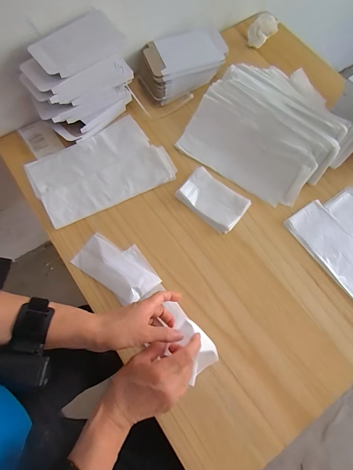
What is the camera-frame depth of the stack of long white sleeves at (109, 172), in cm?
59.4
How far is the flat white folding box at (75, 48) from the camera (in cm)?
52.4
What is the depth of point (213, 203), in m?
0.567
